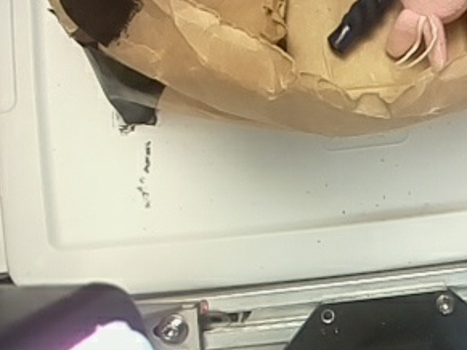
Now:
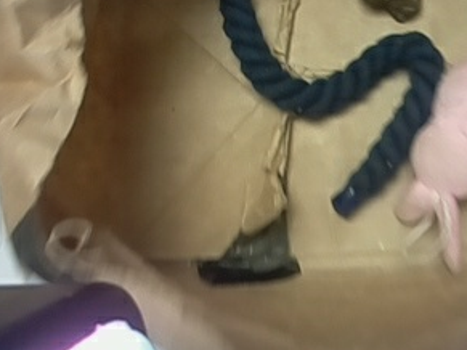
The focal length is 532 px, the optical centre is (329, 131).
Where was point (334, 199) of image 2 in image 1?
[330, 37]
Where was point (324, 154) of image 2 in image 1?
[319, 2]
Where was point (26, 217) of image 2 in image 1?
out of view
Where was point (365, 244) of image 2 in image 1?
[358, 79]
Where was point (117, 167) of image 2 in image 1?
hidden
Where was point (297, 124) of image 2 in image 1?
out of view
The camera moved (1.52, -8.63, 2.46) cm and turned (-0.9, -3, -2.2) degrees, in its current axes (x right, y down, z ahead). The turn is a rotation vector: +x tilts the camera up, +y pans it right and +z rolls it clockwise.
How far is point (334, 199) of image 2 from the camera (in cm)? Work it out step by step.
Same point in image 1: (330, 37)
Lens distortion: small
Corrected for the turn = (330, 37) rotated by (0.9, 3, 2.2) degrees = (362, 29)
Shift in y = 29 - 199 = -170 px
Pixels from centre = 29 - 131 = -102 px
Depth = (focal length × move down - pixels from centre × move ahead) / shift = (532 × (-8.63) - (-102) × 2.46) / (-170) = (-4591.16 - (-250.92)) / (-170) = -4340.24 / (-170) = 25.5 cm
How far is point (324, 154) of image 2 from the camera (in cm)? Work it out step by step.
Same point in image 1: (319, 2)
Lens distortion: small
Corrected for the turn = (319, 2) rotated by (0.9, 3, 2.2) degrees = (352, -7)
Shift in y = -7 - 154 = -161 px
Pixels from centre = -7 - 131 = -138 px
Depth = (focal length × move down - pixels from centre × move ahead) / shift = (532 × (-8.63) - (-138) × 2.46) / (-161) = (-4591.16 - (-339.48)) / (-161) = -4251.68 / (-161) = 26.4 cm
